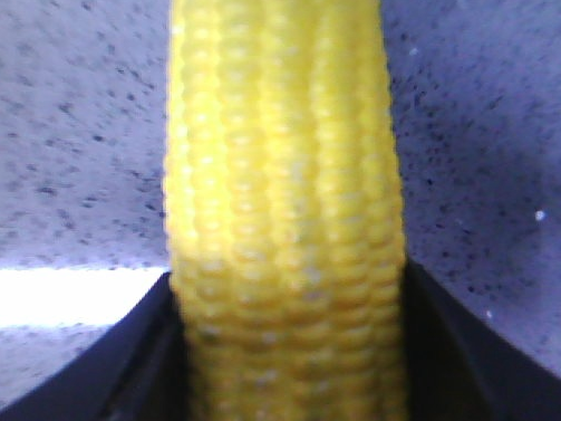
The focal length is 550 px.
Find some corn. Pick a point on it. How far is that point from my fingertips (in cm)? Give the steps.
Where the fingertips would meet: at (295, 309), depth ≈ 11.7 cm
Corn: at (282, 183), depth ≈ 9.0 cm
Ahead = object depth - fingertip depth = 9.0 - 11.7 = -2.7 cm
Right of the fingertips ≈ -0.3 cm
Down from the fingertips ≈ -2.8 cm
Total distance = √(ahead² + right² + down²) = √((-2.7)² + (-0.3)² + (-2.8)²) = 3.9 cm
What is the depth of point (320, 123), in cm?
9.2
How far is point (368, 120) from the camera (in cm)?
9.6
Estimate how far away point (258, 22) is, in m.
0.091
